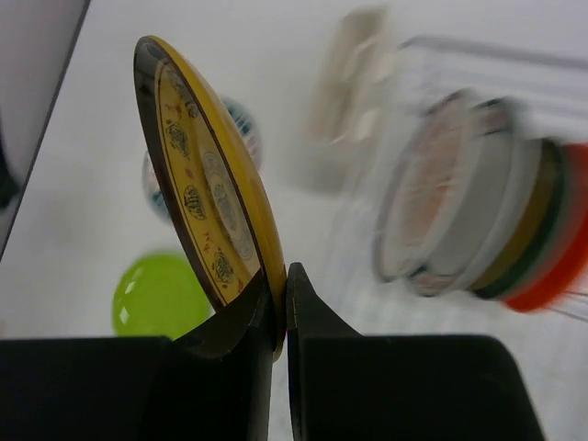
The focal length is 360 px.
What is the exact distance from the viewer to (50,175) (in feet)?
1.975

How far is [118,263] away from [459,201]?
46.7cm

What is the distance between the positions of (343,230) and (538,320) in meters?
0.223

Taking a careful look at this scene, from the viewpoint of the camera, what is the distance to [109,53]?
604mm

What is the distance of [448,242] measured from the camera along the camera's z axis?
29.1cm

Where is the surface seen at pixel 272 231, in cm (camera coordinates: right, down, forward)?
(-0.7, 0.3, 11.5)

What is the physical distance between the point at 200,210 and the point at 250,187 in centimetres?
8.8

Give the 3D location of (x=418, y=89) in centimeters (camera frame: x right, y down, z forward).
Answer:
(14.8, -16.2, 43.7)

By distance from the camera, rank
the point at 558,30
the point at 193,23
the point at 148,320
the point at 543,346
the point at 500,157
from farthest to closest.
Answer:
the point at 193,23 > the point at 148,320 > the point at 558,30 > the point at 543,346 > the point at 500,157

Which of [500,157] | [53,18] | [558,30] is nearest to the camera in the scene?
[500,157]

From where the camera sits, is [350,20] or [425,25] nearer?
[350,20]

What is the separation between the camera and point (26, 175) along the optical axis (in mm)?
685

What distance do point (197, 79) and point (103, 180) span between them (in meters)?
0.520

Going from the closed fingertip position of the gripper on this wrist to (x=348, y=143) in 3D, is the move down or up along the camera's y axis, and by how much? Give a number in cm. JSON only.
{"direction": "up", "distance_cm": 8.7}

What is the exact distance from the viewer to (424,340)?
33 millimetres

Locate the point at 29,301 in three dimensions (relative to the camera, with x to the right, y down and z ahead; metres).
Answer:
(-0.424, 0.125, 0.572)

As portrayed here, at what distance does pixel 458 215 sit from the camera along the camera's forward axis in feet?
0.918

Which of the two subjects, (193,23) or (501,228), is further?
(193,23)

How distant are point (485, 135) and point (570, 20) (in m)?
0.258

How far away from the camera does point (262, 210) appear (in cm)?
11.2

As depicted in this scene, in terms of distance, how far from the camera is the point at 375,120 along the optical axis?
324 millimetres

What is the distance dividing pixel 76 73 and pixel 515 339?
29.75 inches

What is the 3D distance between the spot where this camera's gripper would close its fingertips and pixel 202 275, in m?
0.065

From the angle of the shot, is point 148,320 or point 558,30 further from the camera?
point 148,320

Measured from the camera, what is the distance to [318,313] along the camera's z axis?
9.1 centimetres

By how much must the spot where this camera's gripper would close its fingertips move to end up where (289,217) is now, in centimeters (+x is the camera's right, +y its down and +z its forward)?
(-0.2, -2.7, 31.3)

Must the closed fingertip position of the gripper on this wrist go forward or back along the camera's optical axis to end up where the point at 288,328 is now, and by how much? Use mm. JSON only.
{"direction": "back", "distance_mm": 67}
